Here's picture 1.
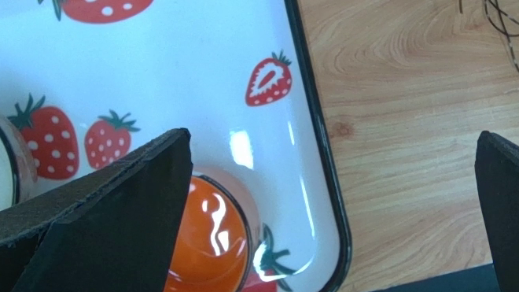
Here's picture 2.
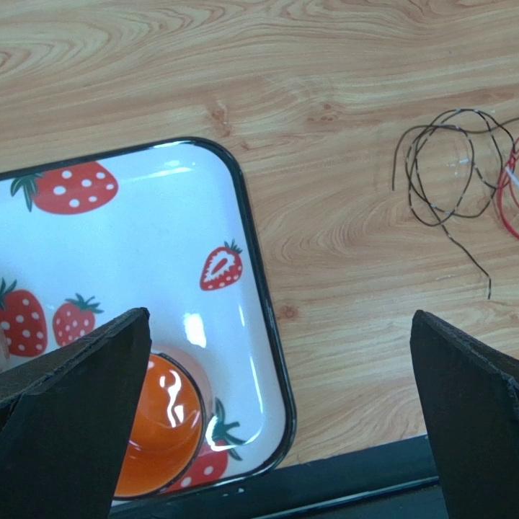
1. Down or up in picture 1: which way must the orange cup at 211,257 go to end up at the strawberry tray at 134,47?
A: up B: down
A
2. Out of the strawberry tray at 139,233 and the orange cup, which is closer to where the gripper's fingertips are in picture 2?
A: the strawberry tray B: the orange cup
B
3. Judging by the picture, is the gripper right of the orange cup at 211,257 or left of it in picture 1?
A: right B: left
A
